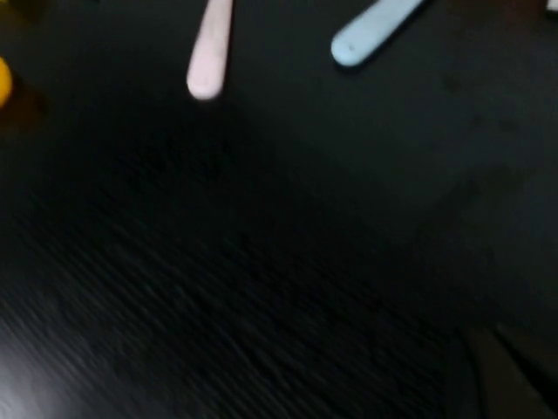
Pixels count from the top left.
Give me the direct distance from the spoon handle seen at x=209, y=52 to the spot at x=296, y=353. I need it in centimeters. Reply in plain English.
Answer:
The distance of the spoon handle seen at x=209, y=52 from the spot at x=296, y=353 is about 19.0 cm.
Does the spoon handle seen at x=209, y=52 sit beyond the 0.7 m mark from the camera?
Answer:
Nope
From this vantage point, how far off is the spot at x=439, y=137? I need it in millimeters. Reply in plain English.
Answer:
The depth of the spot at x=439, y=137 is 296 mm.
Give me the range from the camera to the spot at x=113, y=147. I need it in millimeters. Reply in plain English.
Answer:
The distance from the camera to the spot at x=113, y=147 is 321 mm.
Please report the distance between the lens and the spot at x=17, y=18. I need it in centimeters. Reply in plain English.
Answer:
The estimated depth of the spot at x=17, y=18 from the camera is 36.4 cm.
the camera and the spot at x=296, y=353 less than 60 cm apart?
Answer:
Yep
